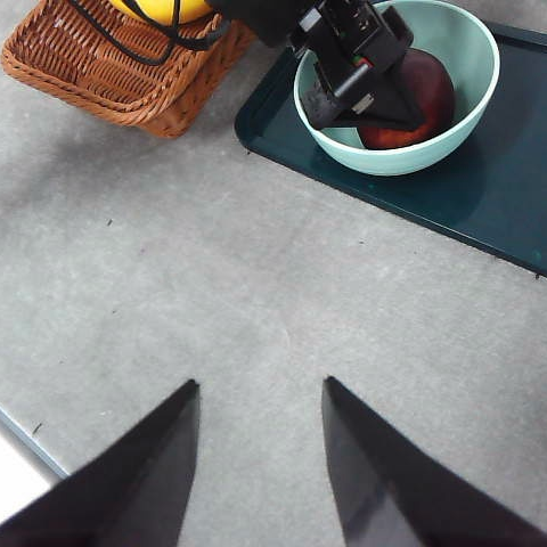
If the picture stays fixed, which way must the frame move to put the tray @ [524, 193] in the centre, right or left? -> right
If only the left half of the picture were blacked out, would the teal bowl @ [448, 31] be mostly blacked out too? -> no
